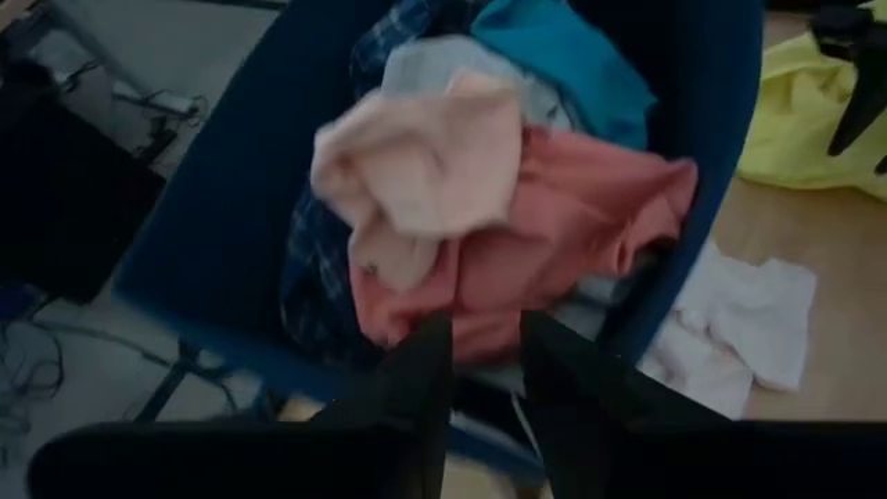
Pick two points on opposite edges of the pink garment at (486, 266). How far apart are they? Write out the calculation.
True span ≈ 18.1 cm
Edges: (380, 344), (645, 152)
Span in pixels = √((645 − 380)² + (344 − 152)²) = 327 px
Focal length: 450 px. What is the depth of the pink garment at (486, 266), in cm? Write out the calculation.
Distance = focal length × true span / span in pixels = 450 × 18.1 / 327 = 24.9 cm
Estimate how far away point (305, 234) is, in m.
0.331
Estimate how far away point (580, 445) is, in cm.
7.1
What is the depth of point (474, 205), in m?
0.236
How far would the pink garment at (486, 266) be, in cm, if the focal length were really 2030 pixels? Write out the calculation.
Distance = focal length × true span / span in pixels = 2030 × 18.1 / 327 = 112.4 cm
